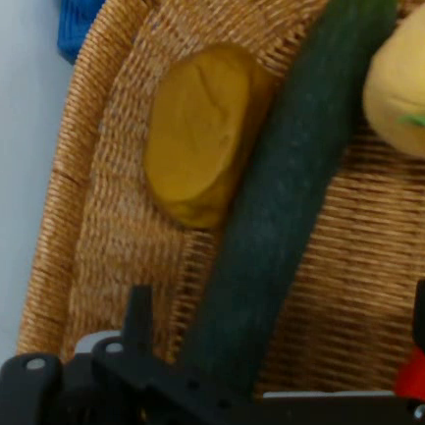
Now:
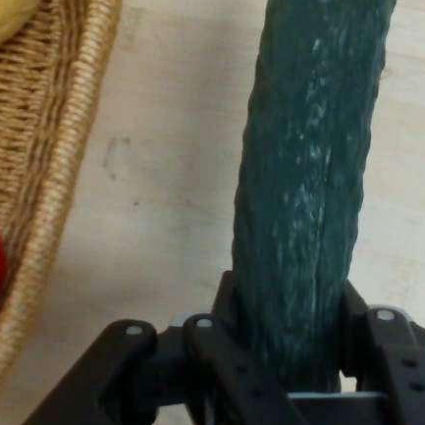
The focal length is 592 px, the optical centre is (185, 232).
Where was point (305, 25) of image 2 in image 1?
out of view
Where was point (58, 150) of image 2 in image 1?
out of view
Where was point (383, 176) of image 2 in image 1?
out of view
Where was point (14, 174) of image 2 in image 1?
out of view
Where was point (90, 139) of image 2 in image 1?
out of view
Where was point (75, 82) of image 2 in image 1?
out of view
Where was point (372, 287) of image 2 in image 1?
out of view
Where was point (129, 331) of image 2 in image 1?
on the gripper
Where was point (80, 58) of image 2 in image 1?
out of view
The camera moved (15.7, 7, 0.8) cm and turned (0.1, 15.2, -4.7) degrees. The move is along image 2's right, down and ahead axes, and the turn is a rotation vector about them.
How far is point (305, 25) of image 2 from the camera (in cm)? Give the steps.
Same point in image 1: out of view, so can't triangulate
Estimated depth ~ 15.4 cm
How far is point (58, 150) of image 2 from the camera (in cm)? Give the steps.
Same point in image 1: out of view, so can't triangulate
Estimated depth ~ 20.5 cm
